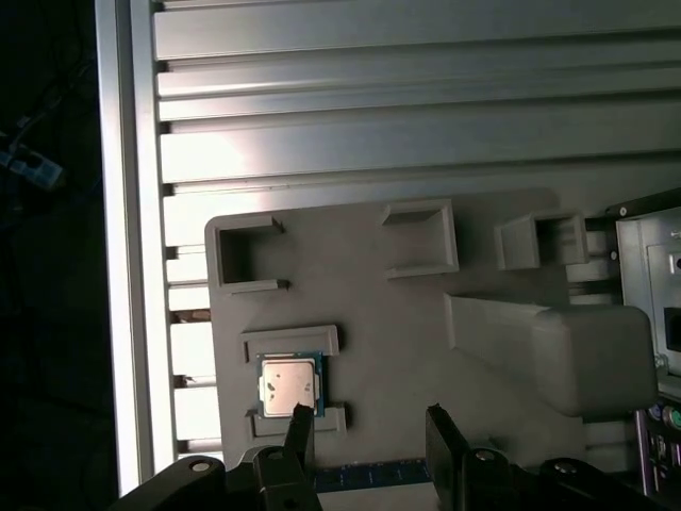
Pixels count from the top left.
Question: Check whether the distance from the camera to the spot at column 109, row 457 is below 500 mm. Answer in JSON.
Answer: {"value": false}

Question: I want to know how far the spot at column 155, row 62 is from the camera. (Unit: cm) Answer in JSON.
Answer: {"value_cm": 26.6}

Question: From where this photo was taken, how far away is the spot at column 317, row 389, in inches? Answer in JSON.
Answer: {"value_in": 9.4}

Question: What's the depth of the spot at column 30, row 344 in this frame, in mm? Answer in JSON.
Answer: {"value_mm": 1073}

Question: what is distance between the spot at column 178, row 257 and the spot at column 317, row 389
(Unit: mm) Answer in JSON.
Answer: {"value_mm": 119}

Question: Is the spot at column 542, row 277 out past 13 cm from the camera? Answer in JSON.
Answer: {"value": true}

